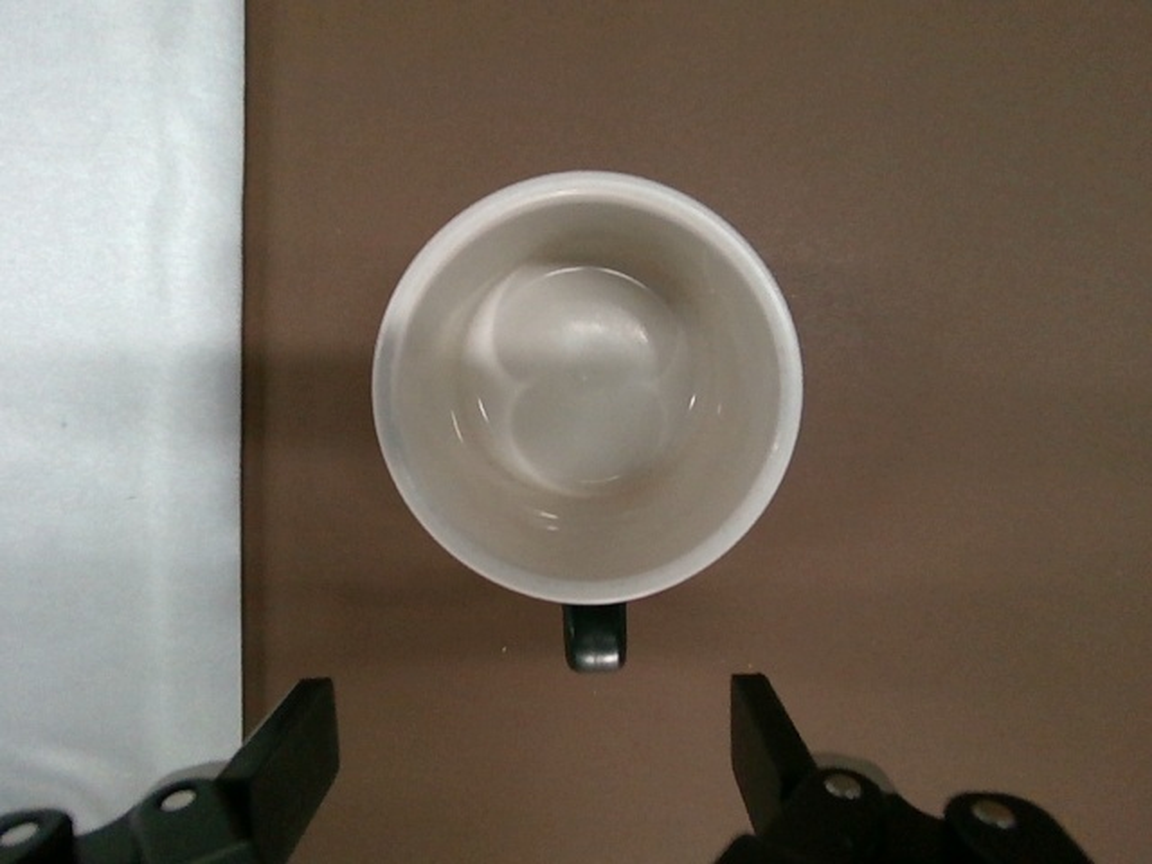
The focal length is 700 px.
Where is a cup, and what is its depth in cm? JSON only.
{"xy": [585, 368], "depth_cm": 23.3}
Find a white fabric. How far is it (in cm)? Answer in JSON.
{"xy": [121, 90], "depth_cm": 22.6}
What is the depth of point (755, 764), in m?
0.127
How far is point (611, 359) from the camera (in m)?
0.232
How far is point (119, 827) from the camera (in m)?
0.102
